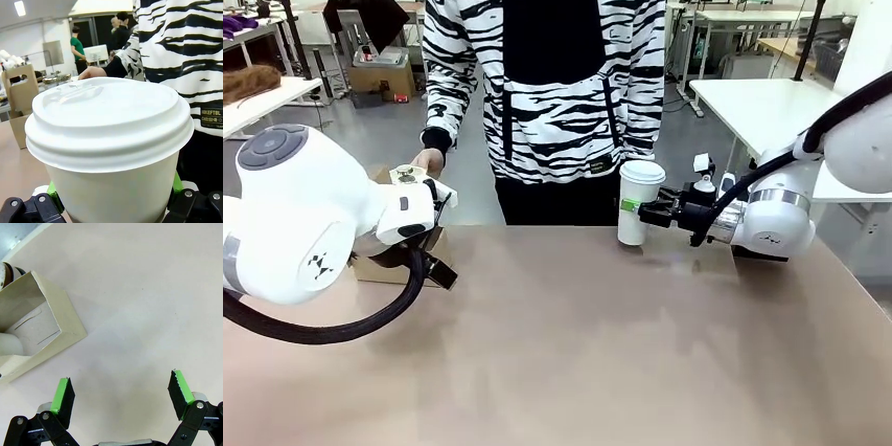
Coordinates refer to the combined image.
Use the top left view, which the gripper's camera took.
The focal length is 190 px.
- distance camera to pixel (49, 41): 228in.
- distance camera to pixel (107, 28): 255in.
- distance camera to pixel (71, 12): 223in.
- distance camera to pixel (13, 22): 188in.
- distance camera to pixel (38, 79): 81in.
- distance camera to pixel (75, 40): 159in.
